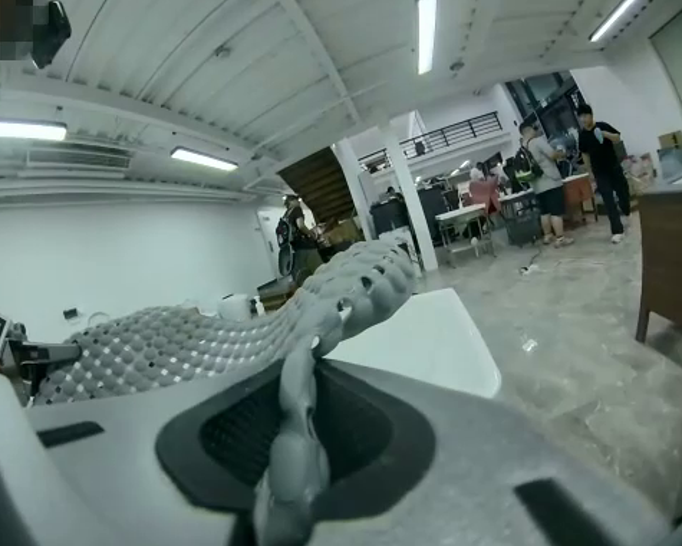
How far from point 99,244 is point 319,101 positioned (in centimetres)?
369.0

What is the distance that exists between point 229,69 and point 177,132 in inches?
44.12

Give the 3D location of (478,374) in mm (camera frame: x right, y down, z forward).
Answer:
(332, 241, 469)

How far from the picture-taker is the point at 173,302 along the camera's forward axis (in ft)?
9.01

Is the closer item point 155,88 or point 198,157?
point 155,88

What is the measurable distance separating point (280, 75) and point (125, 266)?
3234mm

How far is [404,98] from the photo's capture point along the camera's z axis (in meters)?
2.92

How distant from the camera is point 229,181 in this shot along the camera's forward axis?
378.9cm

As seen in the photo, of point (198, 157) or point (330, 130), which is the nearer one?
point (198, 157)

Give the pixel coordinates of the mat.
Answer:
(197, 336)

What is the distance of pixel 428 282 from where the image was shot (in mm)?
2879

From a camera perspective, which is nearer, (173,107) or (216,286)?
(173,107)

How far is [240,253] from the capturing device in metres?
4.38

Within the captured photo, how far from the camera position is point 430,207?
11.332 ft

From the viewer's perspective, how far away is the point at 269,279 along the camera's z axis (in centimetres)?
515.9

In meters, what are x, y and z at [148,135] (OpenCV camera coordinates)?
(-2.246, -1.636, 1.636)

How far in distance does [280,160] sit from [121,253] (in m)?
3.17

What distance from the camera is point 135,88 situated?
3.229 ft
